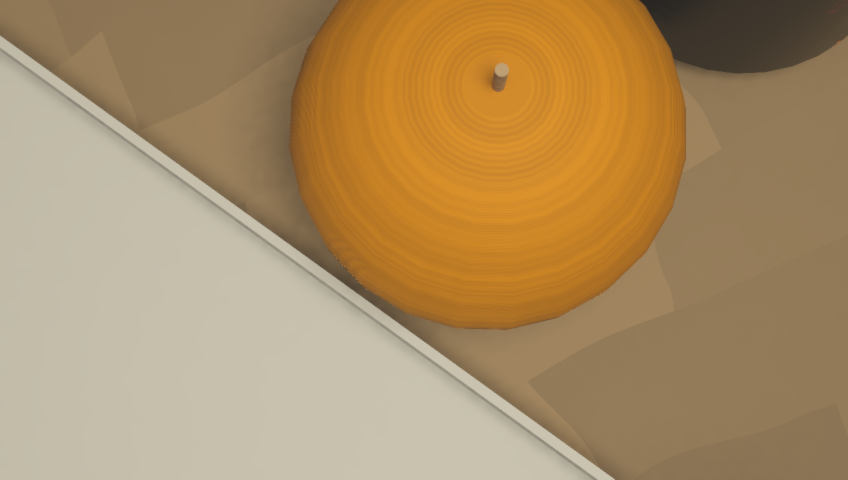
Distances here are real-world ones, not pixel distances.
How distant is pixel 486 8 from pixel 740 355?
11.7 cm

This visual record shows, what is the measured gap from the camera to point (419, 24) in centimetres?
23.7

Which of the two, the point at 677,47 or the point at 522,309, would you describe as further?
the point at 677,47

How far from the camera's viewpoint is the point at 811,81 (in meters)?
0.312

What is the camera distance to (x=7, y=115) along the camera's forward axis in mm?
307

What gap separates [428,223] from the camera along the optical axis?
236 millimetres

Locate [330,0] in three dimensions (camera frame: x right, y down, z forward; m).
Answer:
(-0.023, -0.060, 0.314)

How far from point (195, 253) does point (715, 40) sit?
132 millimetres

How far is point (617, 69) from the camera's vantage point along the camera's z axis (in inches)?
9.36

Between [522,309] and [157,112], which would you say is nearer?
[522,309]

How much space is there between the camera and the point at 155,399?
0.297 metres

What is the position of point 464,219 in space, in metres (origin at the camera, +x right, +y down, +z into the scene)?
(0.008, -0.004, 0.234)

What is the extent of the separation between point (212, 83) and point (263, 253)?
0.045 m

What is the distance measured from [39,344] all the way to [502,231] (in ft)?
0.415

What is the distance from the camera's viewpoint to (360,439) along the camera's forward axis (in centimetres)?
29.6

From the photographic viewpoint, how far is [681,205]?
1.008ft

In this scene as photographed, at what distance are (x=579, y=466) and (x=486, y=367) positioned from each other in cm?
3.5

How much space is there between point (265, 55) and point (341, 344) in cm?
7.5

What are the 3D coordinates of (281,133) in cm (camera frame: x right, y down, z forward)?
(-3.5, -2.6, 30.9)

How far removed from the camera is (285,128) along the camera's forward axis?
1.016 feet
